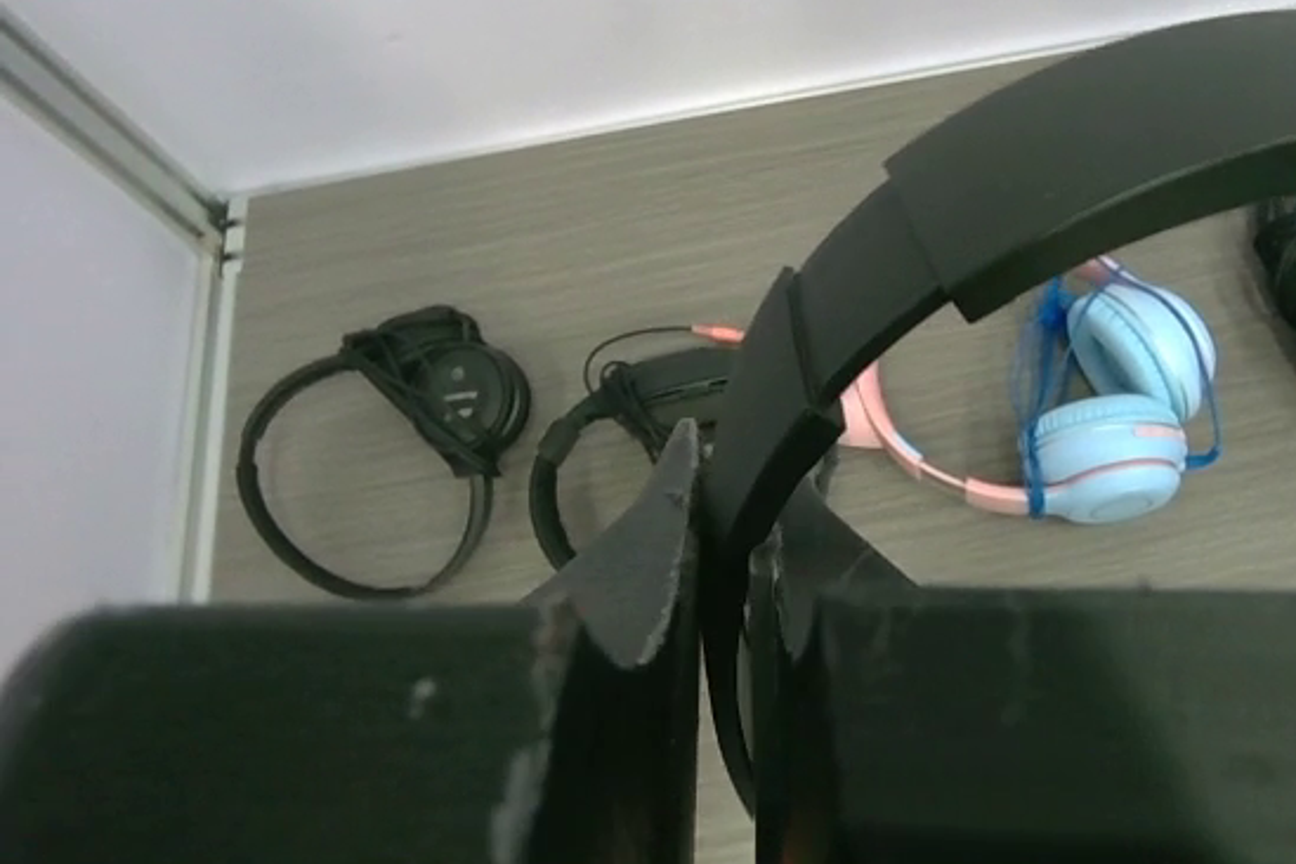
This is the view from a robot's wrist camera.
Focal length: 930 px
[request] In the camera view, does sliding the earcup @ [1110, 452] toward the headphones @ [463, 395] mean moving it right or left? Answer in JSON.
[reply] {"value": "left"}
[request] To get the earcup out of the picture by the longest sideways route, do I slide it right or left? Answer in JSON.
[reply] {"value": "left"}
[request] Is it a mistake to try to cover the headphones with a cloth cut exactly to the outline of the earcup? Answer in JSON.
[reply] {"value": "yes"}
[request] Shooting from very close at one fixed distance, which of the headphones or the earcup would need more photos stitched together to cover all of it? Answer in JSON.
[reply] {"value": "the headphones"}
